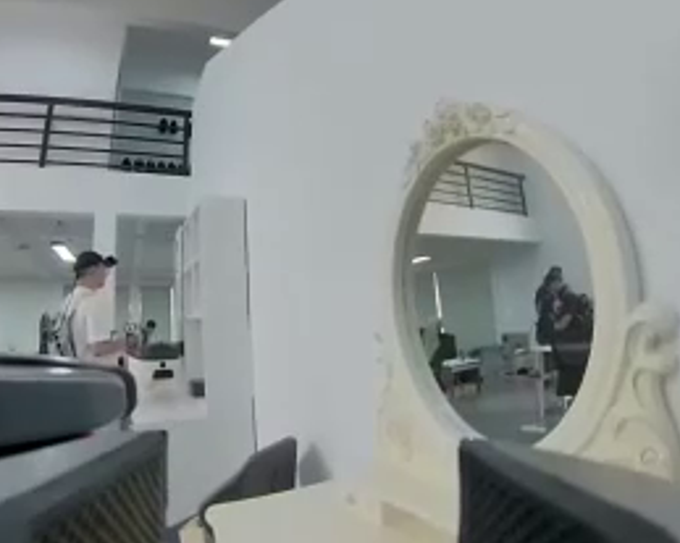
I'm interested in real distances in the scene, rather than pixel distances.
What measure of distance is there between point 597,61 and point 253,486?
1.365 metres

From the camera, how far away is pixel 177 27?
470.1 centimetres

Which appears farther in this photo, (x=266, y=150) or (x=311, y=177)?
(x=266, y=150)

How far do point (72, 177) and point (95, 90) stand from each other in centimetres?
123.2

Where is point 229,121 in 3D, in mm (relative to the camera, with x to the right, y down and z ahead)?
(-748, -1015, 2518)

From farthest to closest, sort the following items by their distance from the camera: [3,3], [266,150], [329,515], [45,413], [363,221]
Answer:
[3,3]
[266,150]
[363,221]
[329,515]
[45,413]

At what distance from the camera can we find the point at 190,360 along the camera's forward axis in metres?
2.391

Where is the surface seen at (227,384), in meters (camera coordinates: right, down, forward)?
(-0.579, 0.588, 1.972)

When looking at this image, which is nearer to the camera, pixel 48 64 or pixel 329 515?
pixel 329 515

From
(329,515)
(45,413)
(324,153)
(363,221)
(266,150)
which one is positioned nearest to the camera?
(45,413)

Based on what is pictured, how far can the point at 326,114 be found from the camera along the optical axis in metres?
1.298

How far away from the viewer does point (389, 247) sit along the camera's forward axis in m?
0.919

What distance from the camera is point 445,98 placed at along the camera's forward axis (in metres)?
0.798

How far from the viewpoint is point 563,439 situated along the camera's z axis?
1.794 feet

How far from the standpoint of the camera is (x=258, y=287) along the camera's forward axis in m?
1.929

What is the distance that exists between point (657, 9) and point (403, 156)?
617 millimetres

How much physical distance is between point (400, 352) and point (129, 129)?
14.264ft

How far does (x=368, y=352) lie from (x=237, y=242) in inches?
50.78

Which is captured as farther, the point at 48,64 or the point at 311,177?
the point at 48,64

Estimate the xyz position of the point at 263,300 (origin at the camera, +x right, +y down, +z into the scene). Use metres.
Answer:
(-0.362, 0.139, 1.864)

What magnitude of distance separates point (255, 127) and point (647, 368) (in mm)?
2005

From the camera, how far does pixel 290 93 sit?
5.255ft

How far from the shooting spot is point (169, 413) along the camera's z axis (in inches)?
78.47
